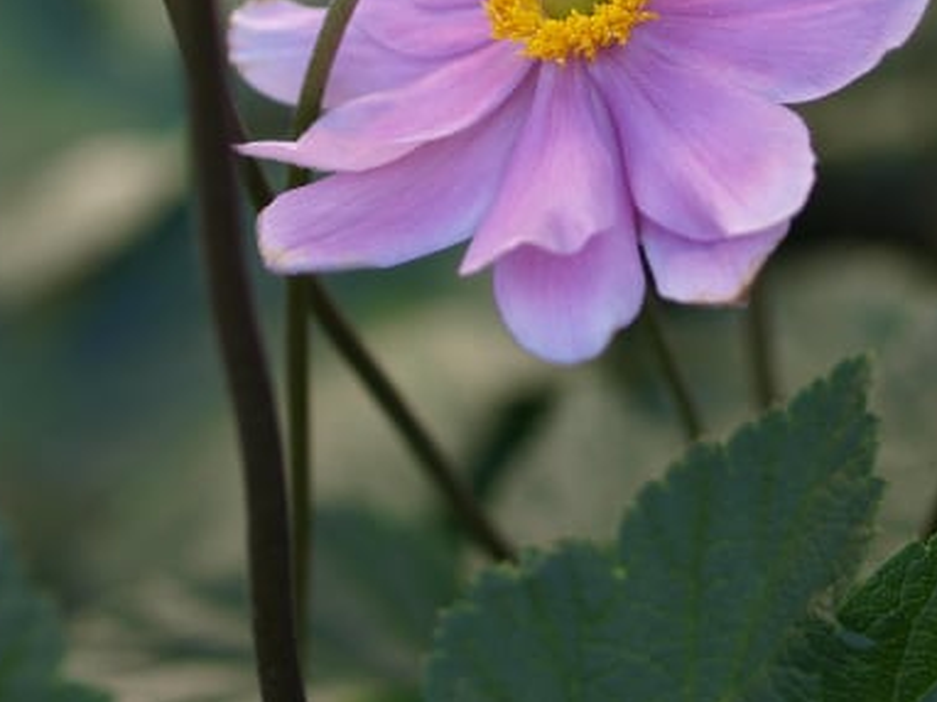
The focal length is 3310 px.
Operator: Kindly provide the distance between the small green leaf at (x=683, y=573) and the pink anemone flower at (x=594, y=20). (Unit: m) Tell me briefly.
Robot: approx 0.059 metres
